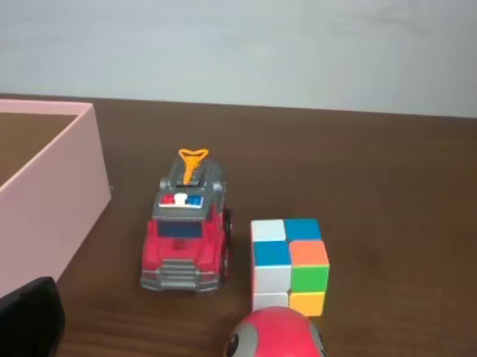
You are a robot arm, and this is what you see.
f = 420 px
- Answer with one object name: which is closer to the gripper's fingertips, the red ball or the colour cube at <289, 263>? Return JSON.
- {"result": "red ball"}
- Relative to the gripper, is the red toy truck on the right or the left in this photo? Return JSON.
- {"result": "left"}
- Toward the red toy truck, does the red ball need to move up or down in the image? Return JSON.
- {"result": "up"}
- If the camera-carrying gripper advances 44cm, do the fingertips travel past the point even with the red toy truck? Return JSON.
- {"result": true}
